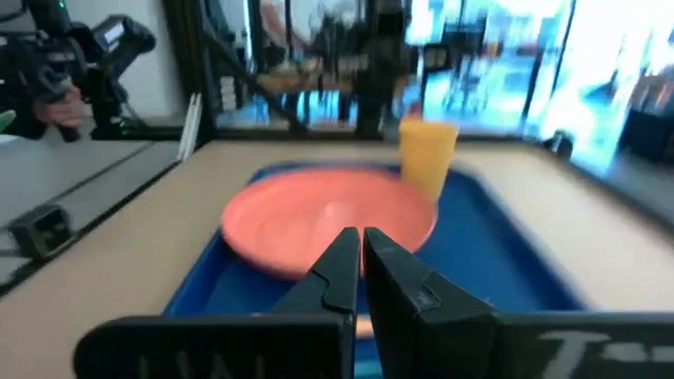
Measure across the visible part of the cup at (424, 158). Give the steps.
Real span ≈ 7.0 cm
Edges: (401, 154), (449, 164)
Span in the image = √((449 - 401)² + (164 - 154)²) = 49 px
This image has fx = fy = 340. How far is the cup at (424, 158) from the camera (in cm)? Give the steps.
Distance from the camera = focal length · real span / span in the image = 340 · 7.0 / 49 = 48.6 cm
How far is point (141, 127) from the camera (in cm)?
82.7
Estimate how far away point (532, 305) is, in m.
0.322
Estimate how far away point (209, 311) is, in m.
0.321
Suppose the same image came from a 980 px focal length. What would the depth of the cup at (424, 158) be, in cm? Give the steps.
Distance from the camera = focal length · real span / span in the image = 980 · 7.0 / 49 = 140.0 cm
